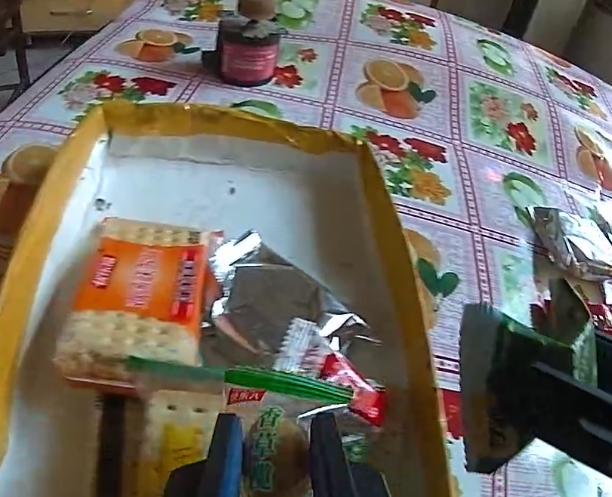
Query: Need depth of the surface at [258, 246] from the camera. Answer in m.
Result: 0.262 m
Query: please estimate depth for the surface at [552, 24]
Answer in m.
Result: 1.724 m
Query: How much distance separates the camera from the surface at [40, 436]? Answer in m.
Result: 0.156 m
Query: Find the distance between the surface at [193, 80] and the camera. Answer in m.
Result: 0.397 m
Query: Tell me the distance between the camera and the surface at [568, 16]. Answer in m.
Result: 1.687 m
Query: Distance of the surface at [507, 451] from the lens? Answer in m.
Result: 0.113 m
